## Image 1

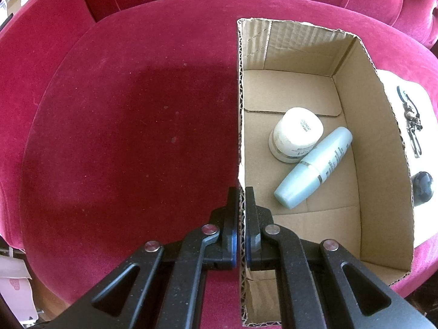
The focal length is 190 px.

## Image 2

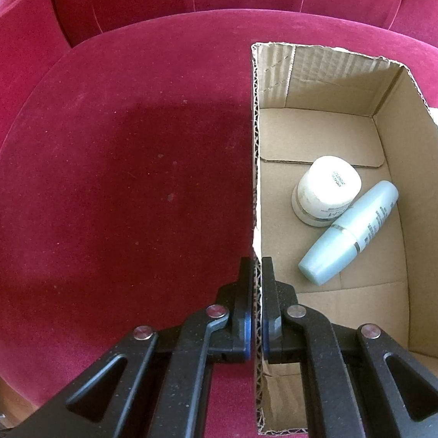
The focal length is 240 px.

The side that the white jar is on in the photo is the right.
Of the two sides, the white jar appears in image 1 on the right.
